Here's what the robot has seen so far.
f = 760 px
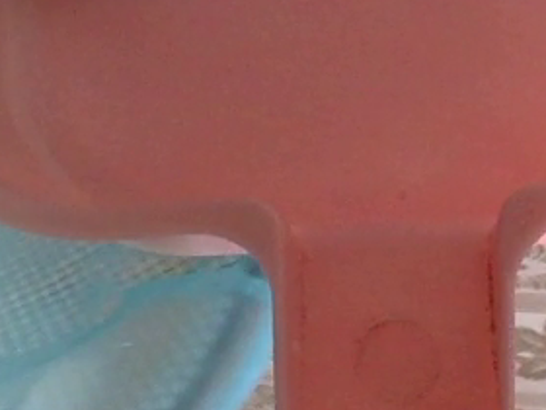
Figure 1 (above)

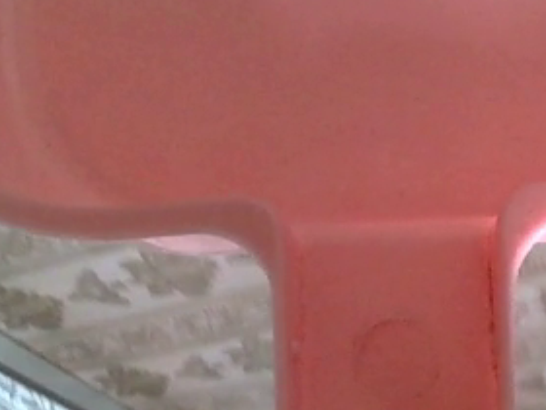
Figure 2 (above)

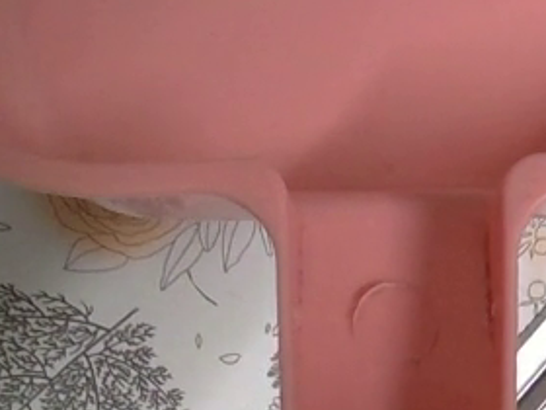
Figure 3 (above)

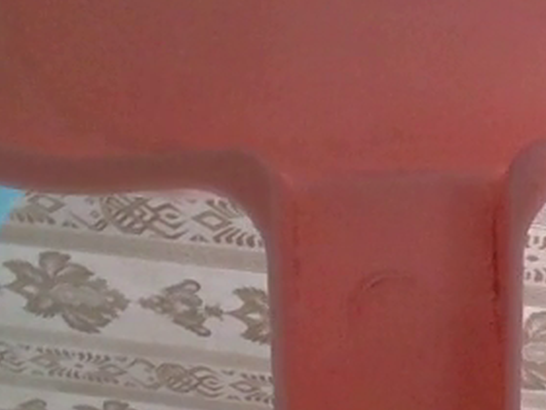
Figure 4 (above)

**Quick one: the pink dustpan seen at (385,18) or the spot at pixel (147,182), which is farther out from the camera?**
the pink dustpan seen at (385,18)

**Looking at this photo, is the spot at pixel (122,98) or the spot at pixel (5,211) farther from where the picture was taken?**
the spot at pixel (5,211)

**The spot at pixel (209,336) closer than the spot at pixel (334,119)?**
nope

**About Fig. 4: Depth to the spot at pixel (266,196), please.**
approximately 74 millimetres

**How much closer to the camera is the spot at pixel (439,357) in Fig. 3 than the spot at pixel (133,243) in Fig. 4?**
343 millimetres

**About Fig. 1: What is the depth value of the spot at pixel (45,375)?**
approximately 144 millimetres

